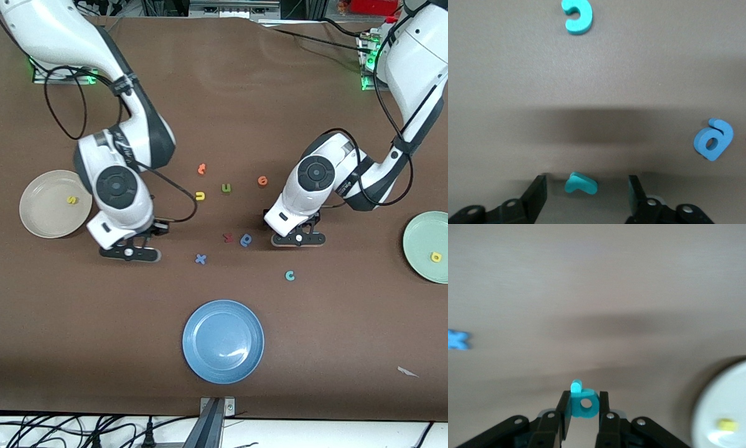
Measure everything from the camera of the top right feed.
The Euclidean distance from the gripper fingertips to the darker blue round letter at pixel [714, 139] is 5 inches.
